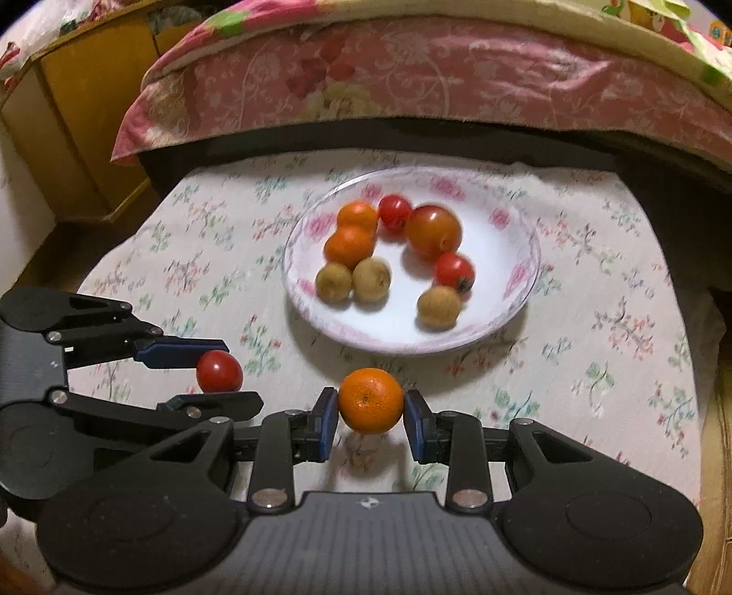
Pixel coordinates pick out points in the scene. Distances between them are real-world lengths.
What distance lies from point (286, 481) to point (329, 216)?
243mm

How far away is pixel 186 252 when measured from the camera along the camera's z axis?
1.014ft

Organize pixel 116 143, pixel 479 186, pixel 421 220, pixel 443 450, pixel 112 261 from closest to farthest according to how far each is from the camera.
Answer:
1. pixel 443 450
2. pixel 421 220
3. pixel 479 186
4. pixel 112 261
5. pixel 116 143

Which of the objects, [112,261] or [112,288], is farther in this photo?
[112,261]

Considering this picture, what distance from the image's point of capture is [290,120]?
336mm

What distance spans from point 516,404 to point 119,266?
0.412m

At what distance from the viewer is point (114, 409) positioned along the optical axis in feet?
0.303

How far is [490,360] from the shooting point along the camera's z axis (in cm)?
20.6

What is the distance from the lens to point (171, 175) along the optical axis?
435mm

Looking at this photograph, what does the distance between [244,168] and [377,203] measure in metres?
0.214

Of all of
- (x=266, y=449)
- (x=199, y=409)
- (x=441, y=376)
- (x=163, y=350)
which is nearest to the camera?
(x=266, y=449)

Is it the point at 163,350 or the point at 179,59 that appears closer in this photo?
the point at 163,350

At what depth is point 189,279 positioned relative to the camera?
0.937ft

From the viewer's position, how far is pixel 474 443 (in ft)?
0.261

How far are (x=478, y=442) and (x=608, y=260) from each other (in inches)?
9.58

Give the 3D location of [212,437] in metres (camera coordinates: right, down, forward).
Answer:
(-0.040, 0.031, 0.077)

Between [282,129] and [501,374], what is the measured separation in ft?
1.161

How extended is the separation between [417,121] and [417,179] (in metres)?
0.090

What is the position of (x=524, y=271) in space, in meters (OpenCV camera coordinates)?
(0.102, -0.030, 0.207)

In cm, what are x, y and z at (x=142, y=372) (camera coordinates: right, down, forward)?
(-18.6, 4.5, 23.3)

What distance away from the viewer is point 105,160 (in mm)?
595

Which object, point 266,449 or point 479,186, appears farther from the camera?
point 479,186

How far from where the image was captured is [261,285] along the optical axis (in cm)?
27.0
